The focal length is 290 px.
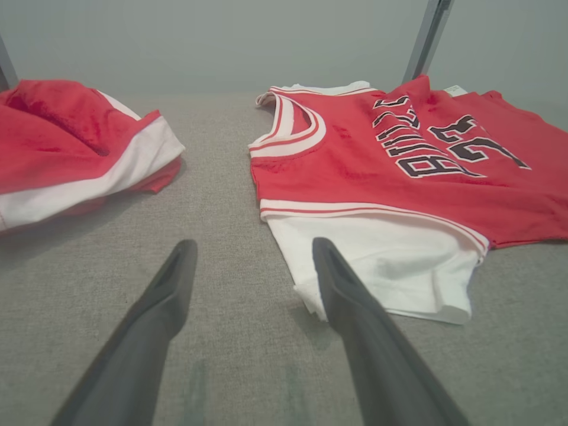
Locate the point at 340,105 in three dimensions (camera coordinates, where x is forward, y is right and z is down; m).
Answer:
(0.371, 0.070, -0.135)

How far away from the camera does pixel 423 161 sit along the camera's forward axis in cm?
27.3

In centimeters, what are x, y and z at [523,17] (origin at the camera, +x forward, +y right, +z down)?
(74.0, 60.9, -49.5)

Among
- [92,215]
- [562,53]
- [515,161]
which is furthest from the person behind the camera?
[562,53]

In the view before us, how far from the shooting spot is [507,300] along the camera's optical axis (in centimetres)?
19.9

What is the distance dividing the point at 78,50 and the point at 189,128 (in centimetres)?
45.0

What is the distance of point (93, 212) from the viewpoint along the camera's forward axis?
0.670ft

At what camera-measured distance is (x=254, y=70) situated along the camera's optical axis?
2.184 feet

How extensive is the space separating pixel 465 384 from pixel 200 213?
19.2cm

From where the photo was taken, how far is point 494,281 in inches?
8.10

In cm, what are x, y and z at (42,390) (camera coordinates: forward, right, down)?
(12.9, -11.6, 8.6)

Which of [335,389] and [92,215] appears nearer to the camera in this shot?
[335,389]

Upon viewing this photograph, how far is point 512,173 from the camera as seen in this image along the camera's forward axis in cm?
27.9

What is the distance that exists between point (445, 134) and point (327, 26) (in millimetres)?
456

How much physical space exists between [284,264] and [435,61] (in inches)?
32.78

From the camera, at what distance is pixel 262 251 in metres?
0.20

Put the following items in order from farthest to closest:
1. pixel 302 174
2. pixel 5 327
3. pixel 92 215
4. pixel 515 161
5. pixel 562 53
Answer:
pixel 562 53, pixel 515 161, pixel 302 174, pixel 92 215, pixel 5 327

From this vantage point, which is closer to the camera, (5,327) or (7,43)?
(5,327)

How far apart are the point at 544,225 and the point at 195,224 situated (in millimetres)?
264

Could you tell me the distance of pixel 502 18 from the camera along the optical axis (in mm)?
733

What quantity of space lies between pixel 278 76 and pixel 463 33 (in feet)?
1.60

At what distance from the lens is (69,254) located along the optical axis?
17.8 centimetres

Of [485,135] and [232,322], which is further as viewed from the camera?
[485,135]
